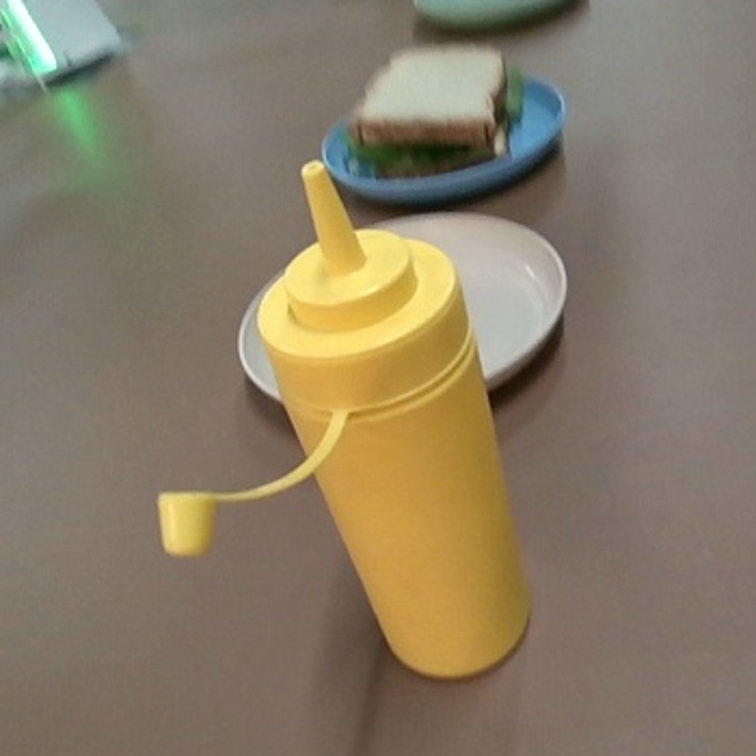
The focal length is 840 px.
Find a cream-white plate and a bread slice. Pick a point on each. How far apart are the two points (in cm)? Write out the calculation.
Cream-white plate: at (510, 266), depth ~ 52.7 cm
Bread slice: at (439, 93), depth ~ 64.2 cm
Gap in the image plane ~ 17.1 cm
Depth gap = 64.2 - 52.7 = 11.5 cm
Straight-line distance = sqrt(gap in the image plane**2 + depth gap**2) = sqrt(17.1**2 + 11.5**2) = 20.6 cm
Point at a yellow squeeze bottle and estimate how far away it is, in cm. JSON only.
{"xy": [366, 331], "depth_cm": 22.6}
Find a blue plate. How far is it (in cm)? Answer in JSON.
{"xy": [534, 135], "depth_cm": 65.2}
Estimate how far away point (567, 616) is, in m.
0.348
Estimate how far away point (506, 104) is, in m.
0.659
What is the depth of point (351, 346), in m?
0.223
